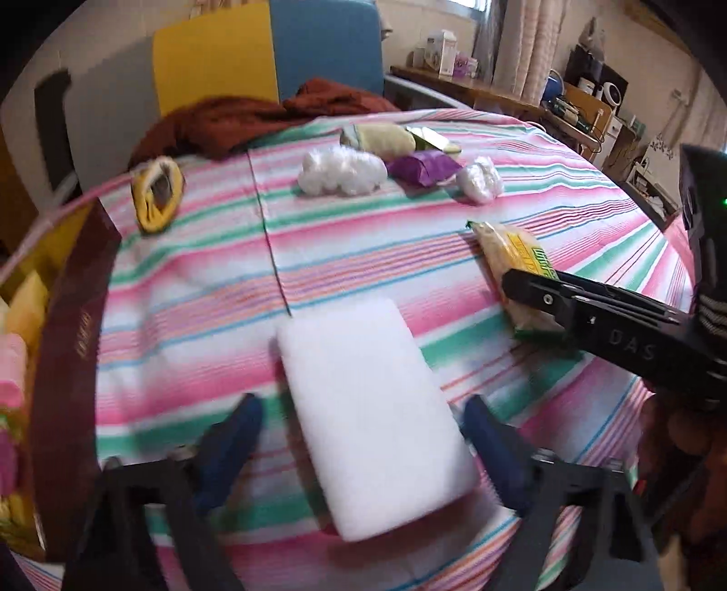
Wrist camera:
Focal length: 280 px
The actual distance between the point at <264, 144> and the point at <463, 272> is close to 29.4 centimeters.
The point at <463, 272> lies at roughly 17.8 centimeters from the camera.
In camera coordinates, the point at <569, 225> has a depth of 23.7 centimeters.
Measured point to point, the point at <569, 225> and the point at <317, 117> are 35.6 centimeters apart.
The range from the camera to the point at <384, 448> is 9.2 centimeters.
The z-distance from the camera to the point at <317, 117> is 31.7 centimeters.
